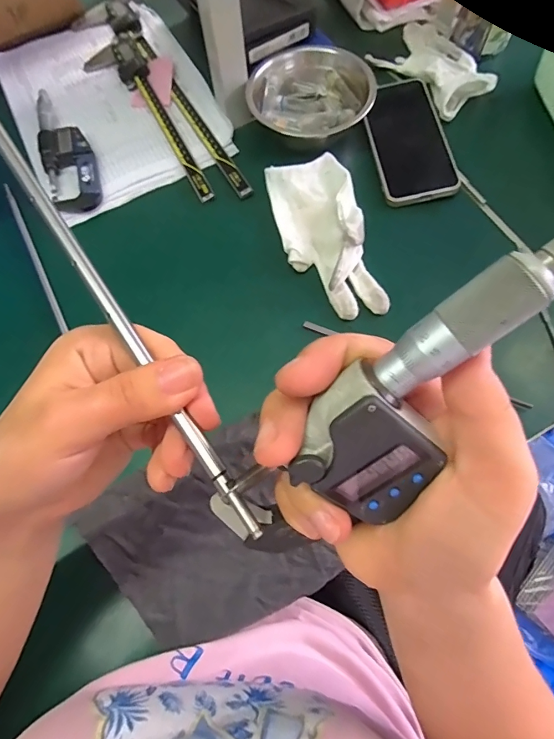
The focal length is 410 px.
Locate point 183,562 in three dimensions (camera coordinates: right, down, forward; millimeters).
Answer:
(-70, 144, 310)

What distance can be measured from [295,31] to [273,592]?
1.781 feet

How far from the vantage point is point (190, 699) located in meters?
0.23

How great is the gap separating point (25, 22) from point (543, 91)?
0.61m

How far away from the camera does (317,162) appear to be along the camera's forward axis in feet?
1.40

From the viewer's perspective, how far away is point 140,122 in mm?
479

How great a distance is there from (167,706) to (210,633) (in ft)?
0.25

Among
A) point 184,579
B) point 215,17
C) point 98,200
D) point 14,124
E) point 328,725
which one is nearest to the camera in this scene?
point 328,725

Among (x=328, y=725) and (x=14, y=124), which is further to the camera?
(x=14, y=124)

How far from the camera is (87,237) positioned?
448mm

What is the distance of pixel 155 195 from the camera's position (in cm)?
44.7

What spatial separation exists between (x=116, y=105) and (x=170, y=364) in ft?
1.58

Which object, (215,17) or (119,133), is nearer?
(215,17)

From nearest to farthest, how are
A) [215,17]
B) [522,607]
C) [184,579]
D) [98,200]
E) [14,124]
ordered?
[184,579] → [215,17] → [98,200] → [14,124] → [522,607]

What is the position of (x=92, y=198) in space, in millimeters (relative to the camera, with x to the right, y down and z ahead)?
(-195, -181, 437)

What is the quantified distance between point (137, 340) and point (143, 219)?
1.053 ft

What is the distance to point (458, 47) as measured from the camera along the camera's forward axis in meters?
0.48

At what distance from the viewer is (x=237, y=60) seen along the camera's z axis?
40.6 centimetres

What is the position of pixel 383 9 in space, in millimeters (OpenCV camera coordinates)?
(132, -445, 510)

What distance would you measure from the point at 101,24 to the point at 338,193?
41.3 centimetres

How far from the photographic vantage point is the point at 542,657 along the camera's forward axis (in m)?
0.74

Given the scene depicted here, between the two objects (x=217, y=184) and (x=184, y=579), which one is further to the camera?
(x=217, y=184)

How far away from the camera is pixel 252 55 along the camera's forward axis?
1.447ft
